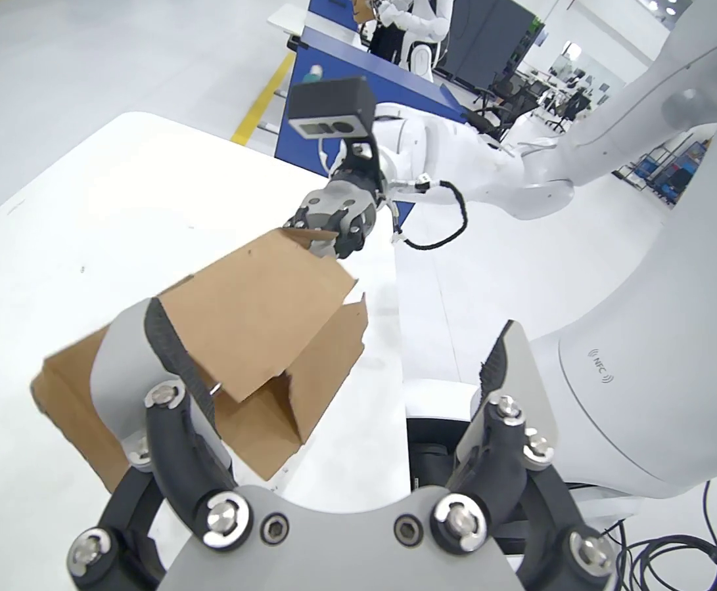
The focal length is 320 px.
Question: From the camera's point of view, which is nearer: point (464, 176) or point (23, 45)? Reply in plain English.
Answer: Between point (464, 176) and point (23, 45), the one closer to the camera is point (464, 176).

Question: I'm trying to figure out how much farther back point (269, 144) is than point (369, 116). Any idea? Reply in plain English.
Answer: Point (269, 144) is farther from the camera than point (369, 116) by 1.907m.

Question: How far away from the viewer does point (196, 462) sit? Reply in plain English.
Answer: From the lens, point (196, 462) is about 0.064m away.

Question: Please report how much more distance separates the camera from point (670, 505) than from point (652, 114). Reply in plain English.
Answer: Behind point (652, 114), at a greater camera distance, sits point (670, 505), by 1.188m.

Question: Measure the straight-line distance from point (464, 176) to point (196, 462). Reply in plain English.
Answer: Measured in 3D, the distance from point (464, 176) to point (196, 462) is 0.442m.

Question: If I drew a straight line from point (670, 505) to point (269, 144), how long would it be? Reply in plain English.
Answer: The straight-line distance between point (670, 505) and point (269, 144) is 3.203m.

